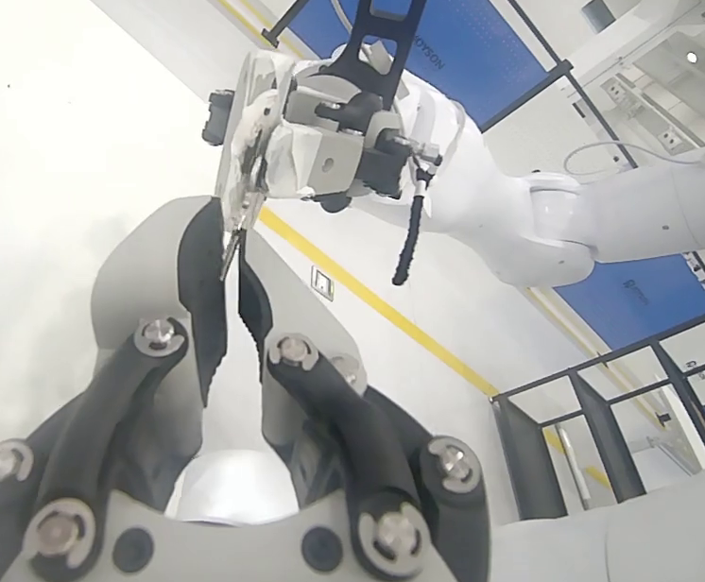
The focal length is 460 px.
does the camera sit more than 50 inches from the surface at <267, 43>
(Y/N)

Y

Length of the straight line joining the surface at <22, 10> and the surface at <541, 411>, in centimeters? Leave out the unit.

297.3

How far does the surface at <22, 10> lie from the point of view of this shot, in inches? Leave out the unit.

14.3

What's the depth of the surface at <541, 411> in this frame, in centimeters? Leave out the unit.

284.2

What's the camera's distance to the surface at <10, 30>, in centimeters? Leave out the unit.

34.1

